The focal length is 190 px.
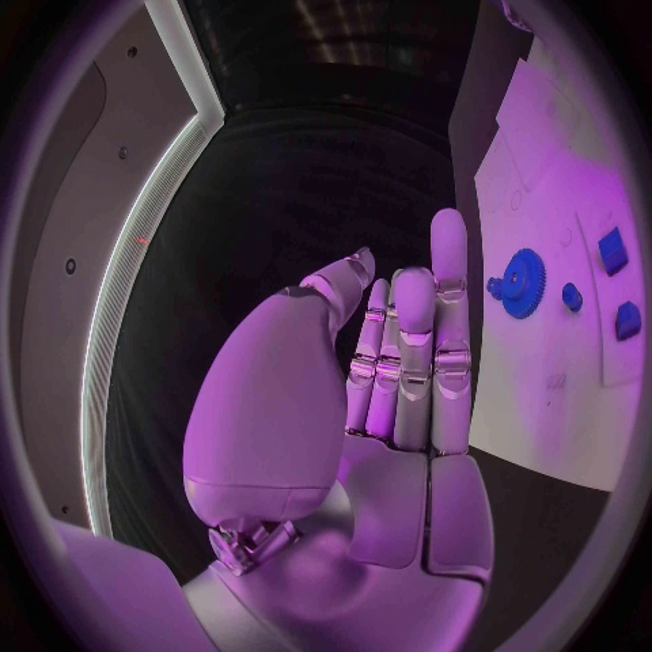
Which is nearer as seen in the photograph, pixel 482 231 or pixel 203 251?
pixel 482 231

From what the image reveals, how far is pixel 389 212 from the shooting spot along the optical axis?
64.9 cm

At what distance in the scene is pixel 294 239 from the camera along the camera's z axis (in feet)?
2.17

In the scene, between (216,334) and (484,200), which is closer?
(484,200)

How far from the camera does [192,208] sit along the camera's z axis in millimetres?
778

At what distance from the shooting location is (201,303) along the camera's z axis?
657 millimetres

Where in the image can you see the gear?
(520, 281)

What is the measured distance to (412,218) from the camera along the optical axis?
638 mm

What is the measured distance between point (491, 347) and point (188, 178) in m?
1.54

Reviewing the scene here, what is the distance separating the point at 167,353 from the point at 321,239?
2.504ft

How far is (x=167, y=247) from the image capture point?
2.449ft

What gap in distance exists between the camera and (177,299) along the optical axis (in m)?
0.68

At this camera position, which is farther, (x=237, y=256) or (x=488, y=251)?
(x=237, y=256)

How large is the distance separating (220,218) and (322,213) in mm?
489

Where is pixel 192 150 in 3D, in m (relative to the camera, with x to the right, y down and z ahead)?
(-0.947, -0.984, 0.847)

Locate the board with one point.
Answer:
(544,177)

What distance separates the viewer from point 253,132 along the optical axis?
2.800 feet

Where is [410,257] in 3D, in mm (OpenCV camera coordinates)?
(290, -200, 607)

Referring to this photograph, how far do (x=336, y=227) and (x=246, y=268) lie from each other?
36.1 centimetres
